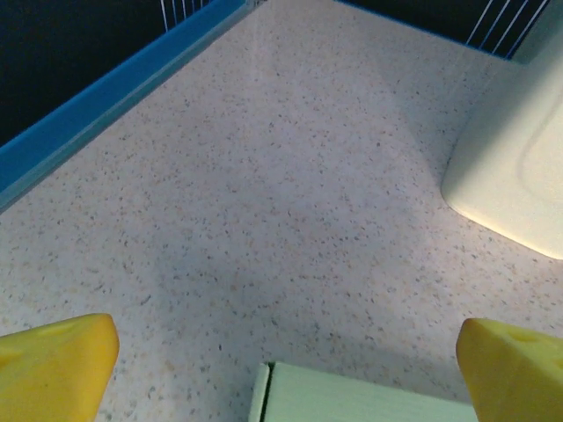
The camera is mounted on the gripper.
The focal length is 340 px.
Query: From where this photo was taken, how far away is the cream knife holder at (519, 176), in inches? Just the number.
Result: 9
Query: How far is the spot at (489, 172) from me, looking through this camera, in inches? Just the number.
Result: 10
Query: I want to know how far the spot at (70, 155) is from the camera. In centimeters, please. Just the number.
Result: 29
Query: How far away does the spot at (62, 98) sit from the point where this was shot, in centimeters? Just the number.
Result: 34
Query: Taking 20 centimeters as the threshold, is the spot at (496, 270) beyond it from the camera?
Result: yep
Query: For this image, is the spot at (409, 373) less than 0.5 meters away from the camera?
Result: yep
